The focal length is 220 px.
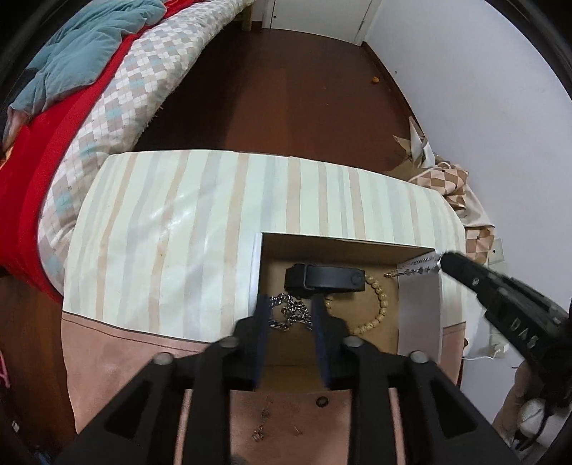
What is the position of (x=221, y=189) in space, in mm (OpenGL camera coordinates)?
(-75, 60, -235)

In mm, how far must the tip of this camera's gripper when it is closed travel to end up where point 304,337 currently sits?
97

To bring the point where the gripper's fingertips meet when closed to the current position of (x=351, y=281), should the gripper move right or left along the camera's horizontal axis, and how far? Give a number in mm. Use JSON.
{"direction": "right", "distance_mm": 53}

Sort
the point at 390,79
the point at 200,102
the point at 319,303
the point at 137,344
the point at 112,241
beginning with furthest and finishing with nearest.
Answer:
the point at 390,79, the point at 200,102, the point at 112,241, the point at 137,344, the point at 319,303

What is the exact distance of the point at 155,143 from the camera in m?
0.709

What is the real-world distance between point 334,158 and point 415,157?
32.9 centimetres

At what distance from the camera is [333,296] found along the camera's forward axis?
0.216 m

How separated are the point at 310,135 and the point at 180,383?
0.943 metres

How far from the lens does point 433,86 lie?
2.407 feet

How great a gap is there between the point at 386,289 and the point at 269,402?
18.1 centimetres

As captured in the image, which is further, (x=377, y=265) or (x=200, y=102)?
(x=200, y=102)

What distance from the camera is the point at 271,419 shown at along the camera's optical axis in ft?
0.572

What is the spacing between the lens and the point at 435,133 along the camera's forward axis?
0.815m

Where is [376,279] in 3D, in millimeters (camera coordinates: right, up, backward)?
(102, -42, -235)

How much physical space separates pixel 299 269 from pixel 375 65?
74.71 inches

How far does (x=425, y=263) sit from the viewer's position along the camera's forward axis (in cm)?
19.3

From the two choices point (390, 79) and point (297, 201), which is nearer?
point (297, 201)

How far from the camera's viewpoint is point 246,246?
22.2 centimetres

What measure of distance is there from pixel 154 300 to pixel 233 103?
0.954 meters

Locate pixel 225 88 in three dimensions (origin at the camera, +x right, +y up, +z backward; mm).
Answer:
(-307, 764, -859)

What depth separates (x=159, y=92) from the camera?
30.1 centimetres

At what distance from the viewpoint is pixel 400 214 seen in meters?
0.268

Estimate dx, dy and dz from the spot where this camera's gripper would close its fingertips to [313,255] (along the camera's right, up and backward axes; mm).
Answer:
(25, 23, -76)

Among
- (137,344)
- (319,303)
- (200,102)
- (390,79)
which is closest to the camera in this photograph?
(319,303)

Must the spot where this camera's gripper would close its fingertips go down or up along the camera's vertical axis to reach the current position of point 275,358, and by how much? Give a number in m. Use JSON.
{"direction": "down", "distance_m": 0.079}

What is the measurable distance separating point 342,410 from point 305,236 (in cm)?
19.9

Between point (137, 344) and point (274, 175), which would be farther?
point (274, 175)
